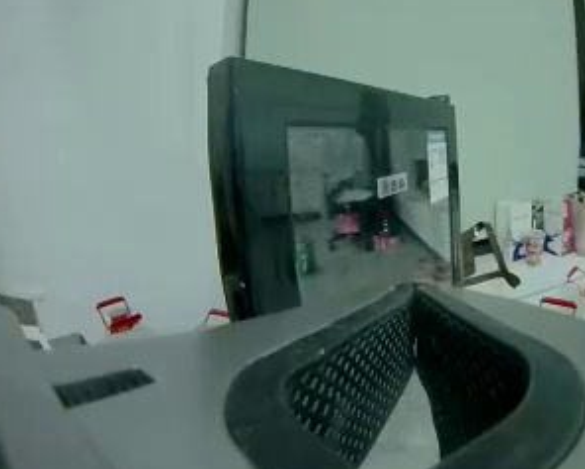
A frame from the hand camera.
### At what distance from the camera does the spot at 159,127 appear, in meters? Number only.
1.047

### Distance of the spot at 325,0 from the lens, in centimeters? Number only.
97.8

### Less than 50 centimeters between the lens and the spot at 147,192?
No

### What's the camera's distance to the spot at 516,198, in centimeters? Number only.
110.5

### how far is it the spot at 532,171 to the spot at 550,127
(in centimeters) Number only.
24.9

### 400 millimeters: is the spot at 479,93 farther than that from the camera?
Yes

